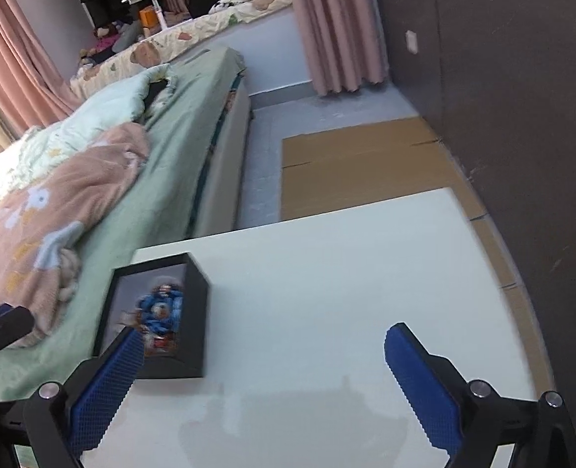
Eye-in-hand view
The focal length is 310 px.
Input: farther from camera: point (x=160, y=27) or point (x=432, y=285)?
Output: point (x=160, y=27)
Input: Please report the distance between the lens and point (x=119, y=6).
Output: 146.0cm
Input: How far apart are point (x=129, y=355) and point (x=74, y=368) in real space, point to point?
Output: 33.3cm
